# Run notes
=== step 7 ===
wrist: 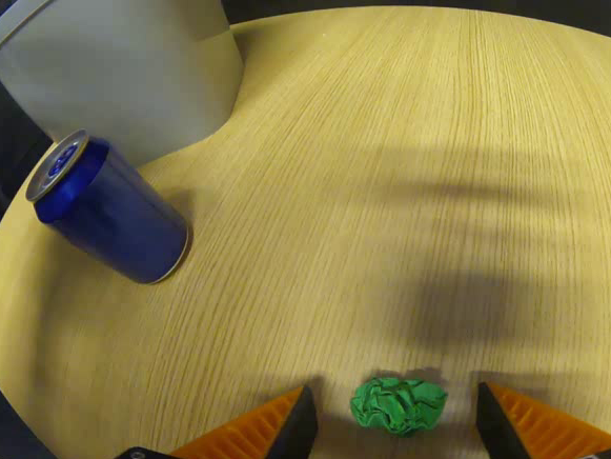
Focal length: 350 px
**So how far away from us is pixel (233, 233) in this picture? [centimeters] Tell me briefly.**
Around 17.6 cm.

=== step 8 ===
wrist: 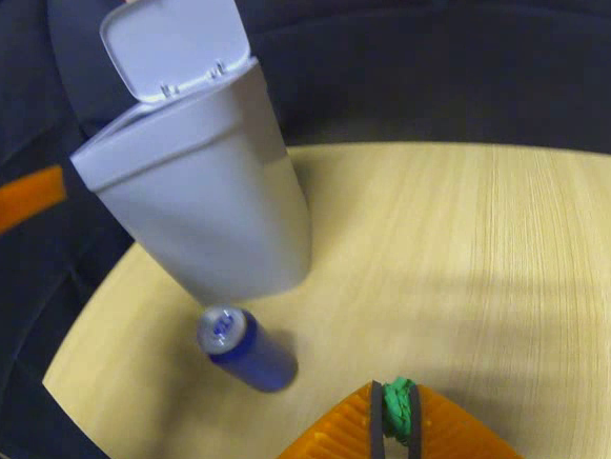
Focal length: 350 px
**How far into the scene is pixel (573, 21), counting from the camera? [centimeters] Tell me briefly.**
About 28.2 cm from the camera.

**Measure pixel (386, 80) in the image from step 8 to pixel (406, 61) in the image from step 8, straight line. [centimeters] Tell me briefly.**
Around 4.9 cm.

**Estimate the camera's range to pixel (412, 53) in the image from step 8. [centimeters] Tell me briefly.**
Looks like 43.3 cm.

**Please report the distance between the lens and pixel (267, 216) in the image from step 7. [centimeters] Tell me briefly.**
I'd estimate 17.4 cm.

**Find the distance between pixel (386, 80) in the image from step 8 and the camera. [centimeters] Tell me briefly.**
Close to 48.5 cm.

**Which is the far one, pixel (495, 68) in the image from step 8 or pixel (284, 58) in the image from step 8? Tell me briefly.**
My answer is pixel (284, 58) in the image from step 8.

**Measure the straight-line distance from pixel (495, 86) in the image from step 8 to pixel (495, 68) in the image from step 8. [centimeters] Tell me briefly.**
Roughly 3.6 cm in a straight line.

